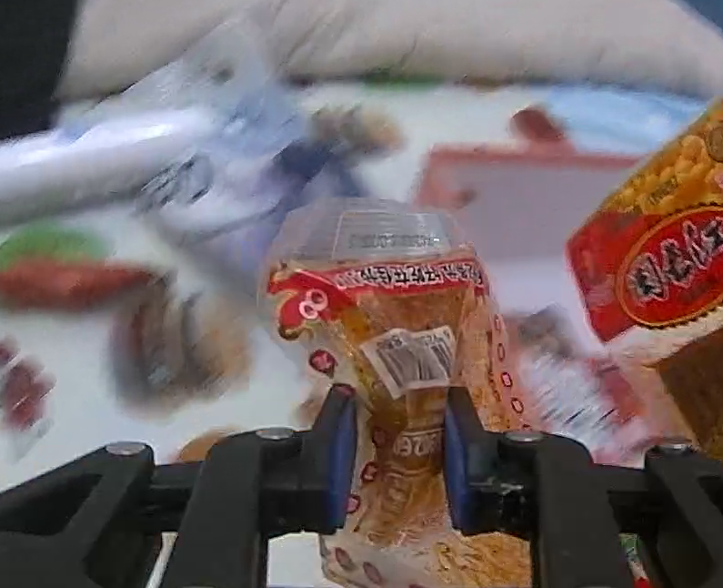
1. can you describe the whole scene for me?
a black gripper is holding a clear and orange snack packet with a barcode label on it. another red and yellow packet is at the right edge, and behind them is a blurry white surface with colourful patches and a long white object on the left. a pale, cushion-like shape runs along the top.
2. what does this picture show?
a gripper with two black jaws holding up a see-through packet with red trim, in front of a blurry, colourful white surface.
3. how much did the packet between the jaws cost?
i can't tell the price from the photo.
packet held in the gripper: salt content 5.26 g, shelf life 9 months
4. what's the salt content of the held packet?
5.26 g
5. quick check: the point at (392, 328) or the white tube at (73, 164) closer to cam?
the point at (392, 328)
